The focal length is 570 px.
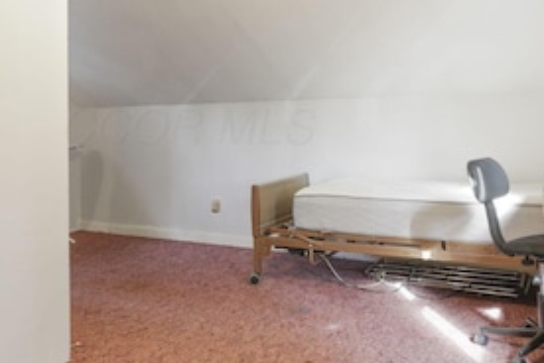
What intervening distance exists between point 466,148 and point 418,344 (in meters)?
1.94

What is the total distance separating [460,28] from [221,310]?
2.41m

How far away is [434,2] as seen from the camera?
3714 mm

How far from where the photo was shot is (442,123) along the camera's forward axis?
4587 millimetres

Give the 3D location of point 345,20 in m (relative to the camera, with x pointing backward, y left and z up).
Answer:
(-3.94, -0.49, 1.12)

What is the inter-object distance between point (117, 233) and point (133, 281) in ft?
5.90

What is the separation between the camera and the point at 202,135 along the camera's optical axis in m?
5.37

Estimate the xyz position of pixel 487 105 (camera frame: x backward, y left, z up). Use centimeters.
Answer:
(-447, -157, 59)

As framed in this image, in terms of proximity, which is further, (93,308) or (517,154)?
(517,154)

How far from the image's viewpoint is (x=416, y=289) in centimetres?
408

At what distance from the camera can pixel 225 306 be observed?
11.8ft

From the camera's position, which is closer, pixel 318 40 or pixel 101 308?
pixel 101 308

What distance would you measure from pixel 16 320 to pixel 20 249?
0.31 metres

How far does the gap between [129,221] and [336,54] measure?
9.30ft

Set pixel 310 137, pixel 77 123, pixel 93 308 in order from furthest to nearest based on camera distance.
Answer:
pixel 77 123 → pixel 310 137 → pixel 93 308

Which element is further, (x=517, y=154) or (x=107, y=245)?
(x=107, y=245)

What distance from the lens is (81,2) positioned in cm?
414

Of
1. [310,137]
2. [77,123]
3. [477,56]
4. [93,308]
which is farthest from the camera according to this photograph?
[77,123]

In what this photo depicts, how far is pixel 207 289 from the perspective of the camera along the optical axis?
3981 millimetres

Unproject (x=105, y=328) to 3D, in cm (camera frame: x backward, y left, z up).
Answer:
(-316, 95, -81)

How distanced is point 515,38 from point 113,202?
397 cm

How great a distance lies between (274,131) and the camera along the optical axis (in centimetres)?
509

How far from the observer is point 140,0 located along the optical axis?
401 centimetres
